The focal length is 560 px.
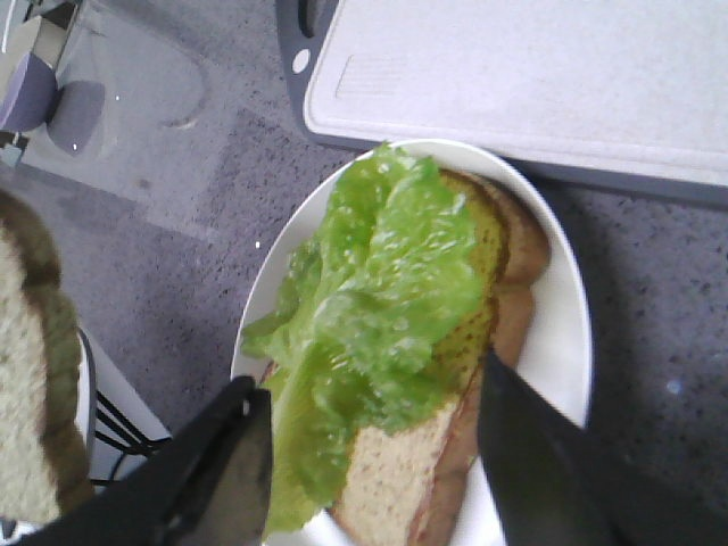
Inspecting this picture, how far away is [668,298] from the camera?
16.7 cm

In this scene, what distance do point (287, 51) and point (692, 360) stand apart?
0.30 m

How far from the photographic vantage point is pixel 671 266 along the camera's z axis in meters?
0.17

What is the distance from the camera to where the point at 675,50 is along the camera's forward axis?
0.18 m

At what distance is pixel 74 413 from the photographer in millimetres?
215

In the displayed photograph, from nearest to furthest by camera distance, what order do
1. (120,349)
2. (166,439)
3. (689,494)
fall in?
1. (689,494)
2. (166,439)
3. (120,349)

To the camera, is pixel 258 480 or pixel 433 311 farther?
pixel 433 311

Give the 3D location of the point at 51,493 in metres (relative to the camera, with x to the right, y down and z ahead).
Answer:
(-0.115, 0.087, 0.210)

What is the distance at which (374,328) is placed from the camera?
0.601 feet

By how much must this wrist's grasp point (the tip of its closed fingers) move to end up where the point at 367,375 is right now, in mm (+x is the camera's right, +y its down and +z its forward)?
(0, 8, 77)

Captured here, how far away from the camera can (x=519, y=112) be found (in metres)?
0.22

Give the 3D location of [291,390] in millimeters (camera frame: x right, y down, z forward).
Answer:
(-26, 49, 210)

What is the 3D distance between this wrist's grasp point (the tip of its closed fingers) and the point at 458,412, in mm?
74

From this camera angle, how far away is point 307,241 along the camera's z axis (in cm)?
26.3

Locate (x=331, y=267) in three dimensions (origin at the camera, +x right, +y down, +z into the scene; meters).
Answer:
(-0.011, 0.003, 0.220)

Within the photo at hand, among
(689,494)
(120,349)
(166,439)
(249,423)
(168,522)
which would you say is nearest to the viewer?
(168,522)

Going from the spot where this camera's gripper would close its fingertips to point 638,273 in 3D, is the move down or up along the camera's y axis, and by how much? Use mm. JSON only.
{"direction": "up", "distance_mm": 28}

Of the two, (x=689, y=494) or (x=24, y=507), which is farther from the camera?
(x=24, y=507)

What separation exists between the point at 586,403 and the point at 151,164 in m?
0.45

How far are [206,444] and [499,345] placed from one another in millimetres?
119

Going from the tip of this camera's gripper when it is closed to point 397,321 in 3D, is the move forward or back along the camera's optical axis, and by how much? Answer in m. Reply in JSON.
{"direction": "forward", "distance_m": 0.062}

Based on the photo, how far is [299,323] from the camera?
0.22 meters

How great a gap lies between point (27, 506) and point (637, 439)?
218mm

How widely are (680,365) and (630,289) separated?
0.03 m

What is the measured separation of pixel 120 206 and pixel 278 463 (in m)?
0.40

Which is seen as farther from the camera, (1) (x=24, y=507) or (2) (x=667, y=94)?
(1) (x=24, y=507)

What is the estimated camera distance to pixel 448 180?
208 mm
